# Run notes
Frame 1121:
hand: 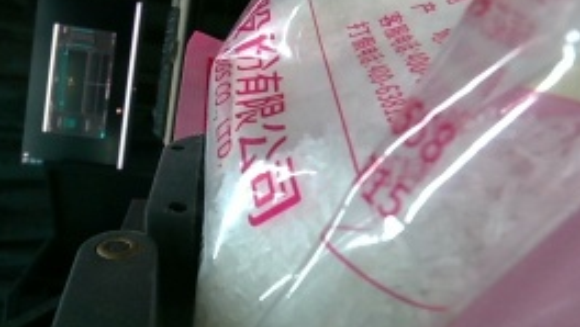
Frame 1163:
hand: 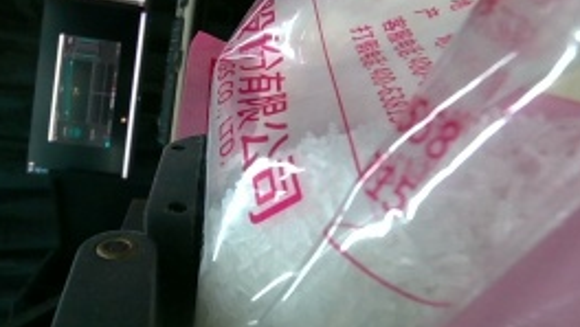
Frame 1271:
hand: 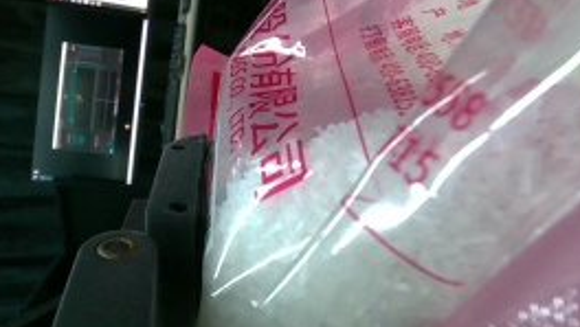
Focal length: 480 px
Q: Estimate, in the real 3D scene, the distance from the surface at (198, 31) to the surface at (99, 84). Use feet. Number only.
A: 2.2
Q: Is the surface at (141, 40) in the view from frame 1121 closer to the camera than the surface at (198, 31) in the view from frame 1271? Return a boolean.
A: False
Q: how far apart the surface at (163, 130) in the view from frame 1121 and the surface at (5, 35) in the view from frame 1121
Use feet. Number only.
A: 2.8
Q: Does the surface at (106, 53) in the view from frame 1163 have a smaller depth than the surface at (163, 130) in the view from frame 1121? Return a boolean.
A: False
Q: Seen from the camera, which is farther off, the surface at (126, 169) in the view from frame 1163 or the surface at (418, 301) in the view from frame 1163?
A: surface at (126, 169) in the view from frame 1163
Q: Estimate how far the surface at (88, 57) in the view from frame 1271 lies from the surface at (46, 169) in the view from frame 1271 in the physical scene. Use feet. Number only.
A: 1.5
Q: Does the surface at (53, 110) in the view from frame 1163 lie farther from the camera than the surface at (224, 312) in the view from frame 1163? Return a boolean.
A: True
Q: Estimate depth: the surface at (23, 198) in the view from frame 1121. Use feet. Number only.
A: 6.2
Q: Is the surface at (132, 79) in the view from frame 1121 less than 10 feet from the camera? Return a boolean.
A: True
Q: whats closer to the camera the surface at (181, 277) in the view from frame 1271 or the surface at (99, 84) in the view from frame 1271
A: surface at (181, 277) in the view from frame 1271
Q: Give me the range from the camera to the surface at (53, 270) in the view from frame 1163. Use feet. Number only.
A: 5.8
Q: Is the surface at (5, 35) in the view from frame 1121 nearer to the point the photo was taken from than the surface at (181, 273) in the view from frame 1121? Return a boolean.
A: False
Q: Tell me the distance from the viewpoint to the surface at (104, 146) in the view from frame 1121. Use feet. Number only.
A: 5.8
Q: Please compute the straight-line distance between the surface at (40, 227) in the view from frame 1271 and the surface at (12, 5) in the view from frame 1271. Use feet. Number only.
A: 3.0
